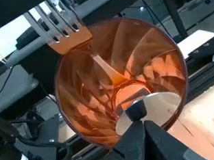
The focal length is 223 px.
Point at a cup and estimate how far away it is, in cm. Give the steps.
Pixel: (119, 81)
Edge pixels: (61, 111), (172, 41)
Size in pixels = √((172 - 61)² + (111 - 41)²) = 131 px
True size ≈ 8.5 cm
Distance from the camera = focal length × true size / size in pixels = 223 × 8.5 / 131 = 14.5 cm
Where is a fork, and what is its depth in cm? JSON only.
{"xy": [60, 25], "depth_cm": 14.1}
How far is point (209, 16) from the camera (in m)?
2.80
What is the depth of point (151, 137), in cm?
8.5
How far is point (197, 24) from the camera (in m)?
2.81
